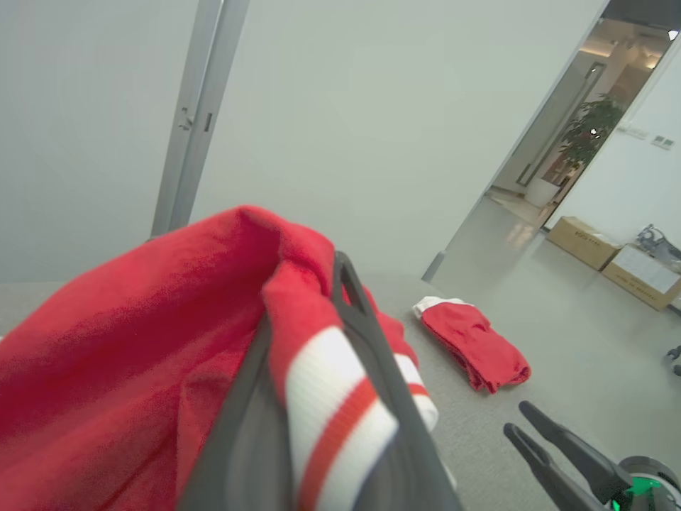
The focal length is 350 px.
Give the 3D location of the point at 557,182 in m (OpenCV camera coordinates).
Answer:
(2.746, -0.926, 4.568)

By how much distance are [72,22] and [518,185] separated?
538.5cm

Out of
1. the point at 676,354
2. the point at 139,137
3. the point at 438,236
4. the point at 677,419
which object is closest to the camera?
the point at 139,137

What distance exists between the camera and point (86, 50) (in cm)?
43.4

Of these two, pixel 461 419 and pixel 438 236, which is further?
pixel 438 236

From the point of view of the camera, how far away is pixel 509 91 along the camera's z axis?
1008 mm

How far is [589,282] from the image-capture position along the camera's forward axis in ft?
10.072

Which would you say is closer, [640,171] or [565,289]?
[565,289]

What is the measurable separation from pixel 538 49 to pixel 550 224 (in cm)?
341.8

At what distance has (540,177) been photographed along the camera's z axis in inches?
186.32

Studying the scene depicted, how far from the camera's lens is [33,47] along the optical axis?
398mm

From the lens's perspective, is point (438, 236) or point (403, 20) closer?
point (403, 20)

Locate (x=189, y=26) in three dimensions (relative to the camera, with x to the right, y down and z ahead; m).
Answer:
(-0.228, -0.350, 0.491)

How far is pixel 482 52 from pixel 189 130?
0.734m

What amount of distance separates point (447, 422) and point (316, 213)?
598 millimetres

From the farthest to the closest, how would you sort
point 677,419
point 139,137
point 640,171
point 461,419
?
point 640,171, point 677,419, point 139,137, point 461,419

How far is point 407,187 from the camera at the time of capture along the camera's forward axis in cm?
102.3

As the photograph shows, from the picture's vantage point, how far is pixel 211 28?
1.678 feet

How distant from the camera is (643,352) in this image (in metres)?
2.258

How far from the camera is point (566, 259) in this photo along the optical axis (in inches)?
134.32

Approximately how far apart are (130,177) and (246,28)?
32.3 cm

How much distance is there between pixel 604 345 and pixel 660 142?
7.956 ft

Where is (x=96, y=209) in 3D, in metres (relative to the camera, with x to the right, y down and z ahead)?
(-0.429, -0.081, 0.567)
